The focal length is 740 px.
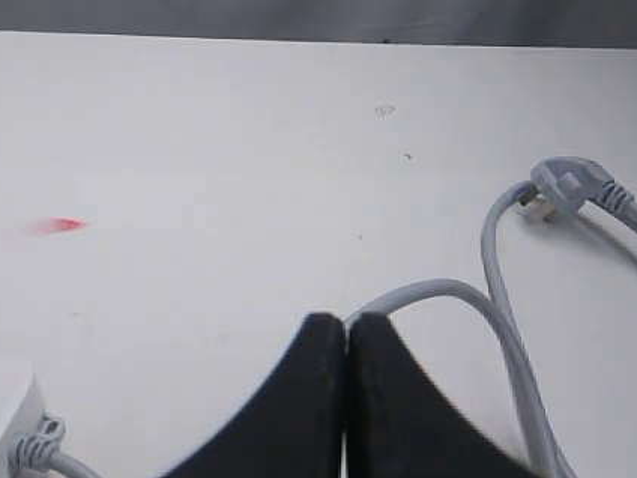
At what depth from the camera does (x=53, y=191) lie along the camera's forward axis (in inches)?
18.54

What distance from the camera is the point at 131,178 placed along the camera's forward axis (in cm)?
48.6

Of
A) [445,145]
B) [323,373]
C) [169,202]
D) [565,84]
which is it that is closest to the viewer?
[323,373]

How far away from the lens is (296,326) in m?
0.379

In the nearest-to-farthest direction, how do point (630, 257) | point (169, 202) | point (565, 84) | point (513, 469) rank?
point (513, 469) → point (630, 257) → point (169, 202) → point (565, 84)

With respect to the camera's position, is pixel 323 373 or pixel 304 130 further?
pixel 304 130

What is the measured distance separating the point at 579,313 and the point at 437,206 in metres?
0.114

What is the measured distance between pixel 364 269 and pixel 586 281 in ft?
0.405

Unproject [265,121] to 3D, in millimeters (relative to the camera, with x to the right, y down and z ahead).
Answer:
(-40, -89, 554)

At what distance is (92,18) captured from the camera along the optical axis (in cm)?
93.7

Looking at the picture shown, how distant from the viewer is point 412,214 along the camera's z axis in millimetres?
460

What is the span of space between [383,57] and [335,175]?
0.202m

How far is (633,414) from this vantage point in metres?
0.339

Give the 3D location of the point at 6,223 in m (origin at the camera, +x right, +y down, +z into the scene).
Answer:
(-0.184, -0.010, 0.444)

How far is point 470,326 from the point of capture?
383 mm

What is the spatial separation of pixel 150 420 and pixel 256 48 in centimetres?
41.7

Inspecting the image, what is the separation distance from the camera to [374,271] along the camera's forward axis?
0.415 m

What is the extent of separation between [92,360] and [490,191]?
0.267 m

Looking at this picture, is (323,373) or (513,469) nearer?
(513,469)

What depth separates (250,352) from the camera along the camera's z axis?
14.35 inches

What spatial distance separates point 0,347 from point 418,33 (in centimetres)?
72.4

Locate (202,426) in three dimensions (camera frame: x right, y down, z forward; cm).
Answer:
(-5.0, 8.1, 32.9)

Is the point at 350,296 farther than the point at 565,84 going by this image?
No
